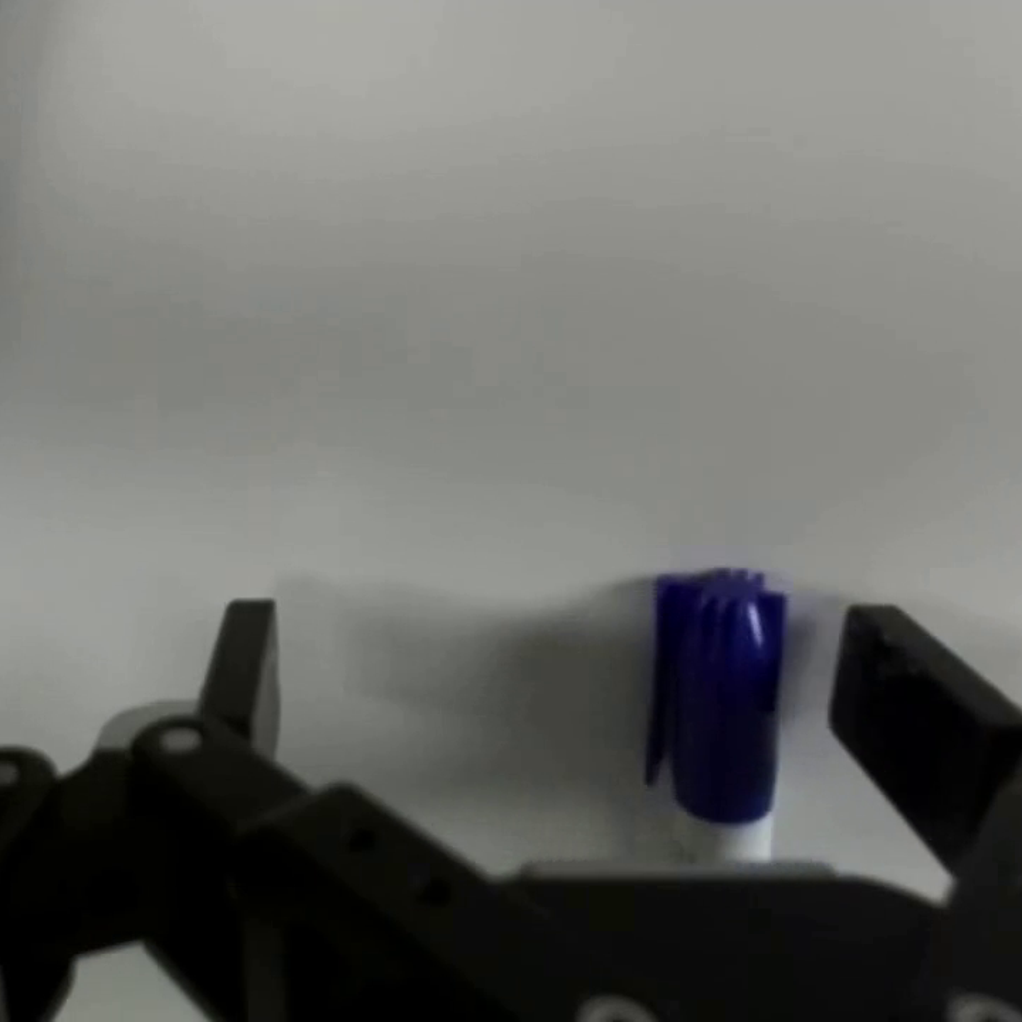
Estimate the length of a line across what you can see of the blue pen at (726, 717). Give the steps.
Actual size ≈ 1.9 cm
Endpoints: (653, 713), (776, 720)
Apparent size = √((776 - 653)² + (720 - 713)²) = 123 px
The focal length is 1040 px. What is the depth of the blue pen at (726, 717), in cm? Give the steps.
Depth = focal length · actual size / apparent size = 1040 · 1.9 / 123 = 16.1 cm
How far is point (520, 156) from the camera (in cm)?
14.7
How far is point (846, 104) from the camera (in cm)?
13.9
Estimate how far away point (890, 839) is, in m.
0.177
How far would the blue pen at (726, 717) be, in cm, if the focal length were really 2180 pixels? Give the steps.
Depth = focal length · actual size / apparent size = 2180 · 1.9 / 123 = 33.7 cm
